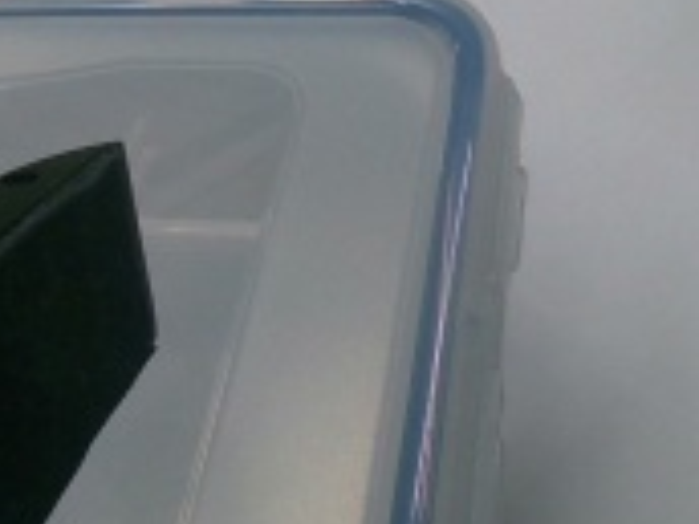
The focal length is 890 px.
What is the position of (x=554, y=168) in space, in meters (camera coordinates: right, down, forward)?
(0.048, -0.022, 0.201)

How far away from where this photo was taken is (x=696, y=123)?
200 mm

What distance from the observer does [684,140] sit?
0.648 ft

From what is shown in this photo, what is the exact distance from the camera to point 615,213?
0.191 m

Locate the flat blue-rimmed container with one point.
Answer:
(298, 331)

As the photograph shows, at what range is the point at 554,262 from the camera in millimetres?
187

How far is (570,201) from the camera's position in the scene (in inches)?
7.67

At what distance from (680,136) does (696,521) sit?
9.1 cm

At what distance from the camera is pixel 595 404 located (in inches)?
6.58

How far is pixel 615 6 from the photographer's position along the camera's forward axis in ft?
0.746

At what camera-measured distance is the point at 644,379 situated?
0.168 metres

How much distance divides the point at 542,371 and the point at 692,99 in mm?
82

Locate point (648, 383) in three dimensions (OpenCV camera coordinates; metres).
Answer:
(0.058, 0.024, 0.167)
